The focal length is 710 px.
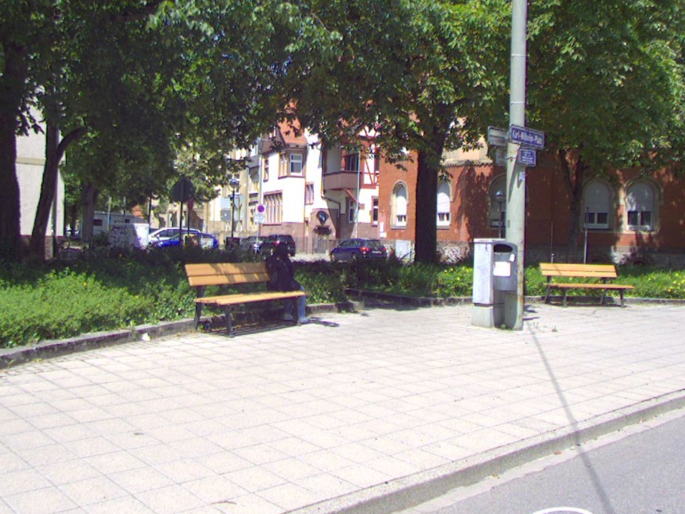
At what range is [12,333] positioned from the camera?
256 inches

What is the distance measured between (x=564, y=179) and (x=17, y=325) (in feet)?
113

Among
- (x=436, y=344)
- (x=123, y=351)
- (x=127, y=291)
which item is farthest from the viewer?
(x=436, y=344)

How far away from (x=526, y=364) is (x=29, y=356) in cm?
530

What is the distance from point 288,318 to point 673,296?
10795 mm

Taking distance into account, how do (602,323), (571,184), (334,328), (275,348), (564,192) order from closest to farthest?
(275,348) → (334,328) → (602,323) → (571,184) → (564,192)

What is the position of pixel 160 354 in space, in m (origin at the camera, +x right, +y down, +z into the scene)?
(-1.85, 0.95, 7.05)

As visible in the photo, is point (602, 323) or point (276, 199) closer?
point (602, 323)

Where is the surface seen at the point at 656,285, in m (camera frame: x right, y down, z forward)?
(7.06, 0.61, 17.48)

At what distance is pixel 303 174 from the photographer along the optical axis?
60911mm

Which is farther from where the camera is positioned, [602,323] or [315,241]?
[315,241]

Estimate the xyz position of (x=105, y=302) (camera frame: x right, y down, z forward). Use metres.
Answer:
(-2.71, 0.51, 7.88)

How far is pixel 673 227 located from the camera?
37534mm

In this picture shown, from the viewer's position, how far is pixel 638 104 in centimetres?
1687

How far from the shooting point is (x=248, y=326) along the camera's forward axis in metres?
9.27

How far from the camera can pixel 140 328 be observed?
26.2 ft

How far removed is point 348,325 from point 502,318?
9.10 feet

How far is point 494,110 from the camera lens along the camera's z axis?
17.9 m

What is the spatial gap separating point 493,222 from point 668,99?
1820 cm

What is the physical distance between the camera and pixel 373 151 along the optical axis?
668 inches

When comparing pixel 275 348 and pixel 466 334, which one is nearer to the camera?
pixel 275 348

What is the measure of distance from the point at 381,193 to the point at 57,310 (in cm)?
3910

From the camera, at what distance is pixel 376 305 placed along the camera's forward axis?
13.0m
